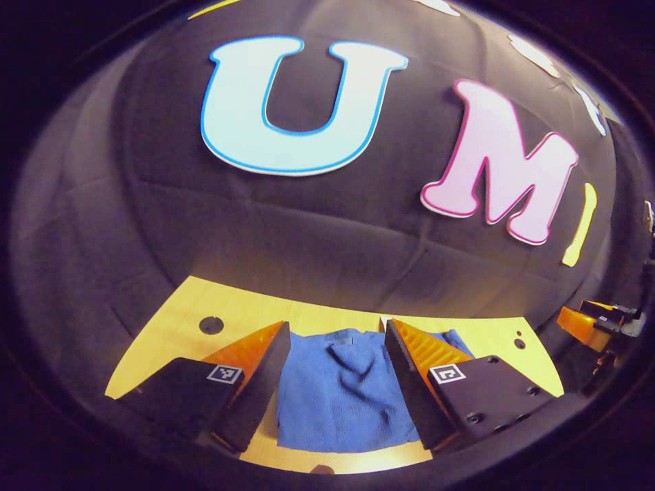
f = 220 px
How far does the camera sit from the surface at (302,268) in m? 0.508 m
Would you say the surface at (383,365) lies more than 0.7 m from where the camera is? no
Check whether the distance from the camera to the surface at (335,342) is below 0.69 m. yes
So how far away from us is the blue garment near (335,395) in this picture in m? 0.302 m
